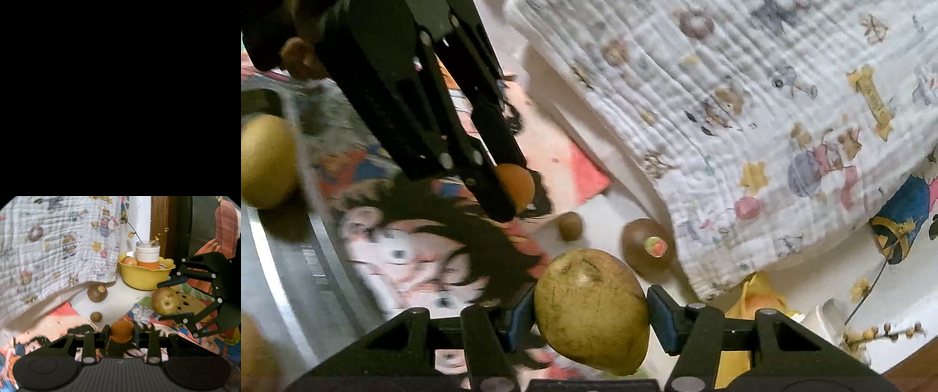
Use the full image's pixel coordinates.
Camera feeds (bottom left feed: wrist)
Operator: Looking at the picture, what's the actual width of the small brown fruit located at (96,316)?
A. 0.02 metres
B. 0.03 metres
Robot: B
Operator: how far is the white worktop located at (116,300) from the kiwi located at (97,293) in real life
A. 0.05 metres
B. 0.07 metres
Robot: B
